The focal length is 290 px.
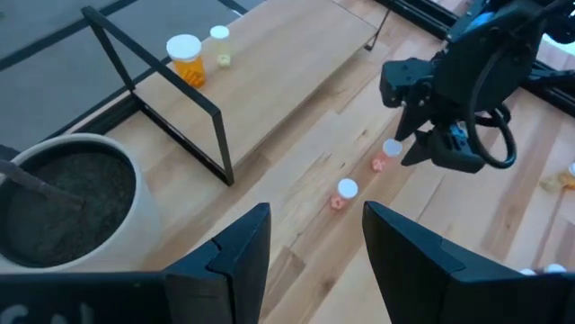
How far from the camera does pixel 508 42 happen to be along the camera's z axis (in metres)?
0.21

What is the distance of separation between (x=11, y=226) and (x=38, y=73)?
168.8 cm

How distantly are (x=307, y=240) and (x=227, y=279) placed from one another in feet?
1.19

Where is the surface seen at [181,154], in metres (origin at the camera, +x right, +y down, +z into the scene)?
(-0.168, -0.016, 0.445)

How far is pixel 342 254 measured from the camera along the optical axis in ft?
1.33

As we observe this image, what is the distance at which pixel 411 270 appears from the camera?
0.235 feet

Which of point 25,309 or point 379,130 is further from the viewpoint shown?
point 379,130

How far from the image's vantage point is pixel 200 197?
41.8cm

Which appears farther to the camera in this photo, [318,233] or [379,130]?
[379,130]

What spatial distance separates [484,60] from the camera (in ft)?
0.76

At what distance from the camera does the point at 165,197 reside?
412 mm

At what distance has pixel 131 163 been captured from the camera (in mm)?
286

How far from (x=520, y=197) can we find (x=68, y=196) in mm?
621

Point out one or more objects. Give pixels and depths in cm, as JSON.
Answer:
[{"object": "plant pot", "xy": [63, 198], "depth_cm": 25.9}]

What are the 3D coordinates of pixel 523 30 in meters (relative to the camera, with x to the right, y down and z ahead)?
(0.167, -0.097, 0.207)

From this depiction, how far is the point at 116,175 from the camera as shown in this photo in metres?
0.30

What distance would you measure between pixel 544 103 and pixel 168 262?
2.428 feet

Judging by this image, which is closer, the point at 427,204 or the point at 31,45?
the point at 427,204
